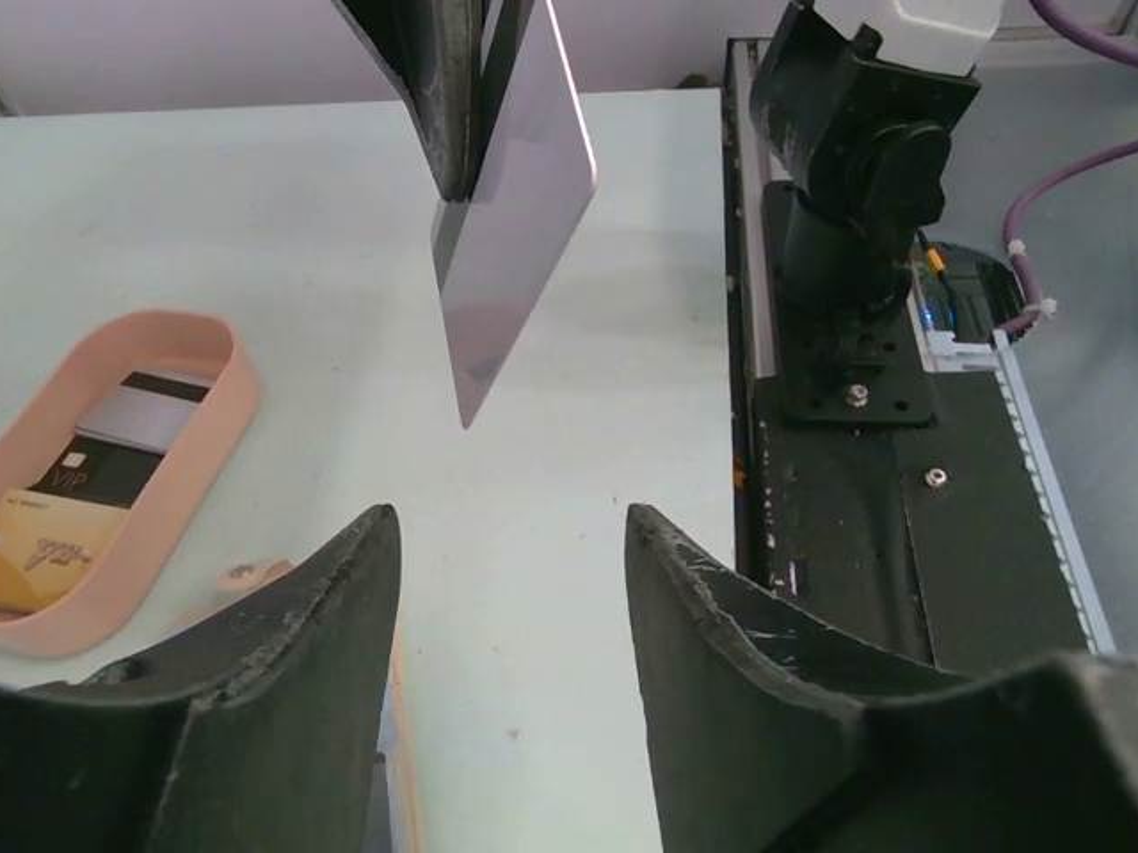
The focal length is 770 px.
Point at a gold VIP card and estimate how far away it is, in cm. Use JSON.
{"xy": [47, 534], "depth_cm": 36.2}
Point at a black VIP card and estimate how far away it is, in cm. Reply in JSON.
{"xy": [98, 471], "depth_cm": 39.5}
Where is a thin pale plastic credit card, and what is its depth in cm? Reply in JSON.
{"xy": [502, 231], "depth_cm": 14.0}
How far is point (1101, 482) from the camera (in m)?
0.341
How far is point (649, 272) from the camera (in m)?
0.466
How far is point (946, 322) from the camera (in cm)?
40.8
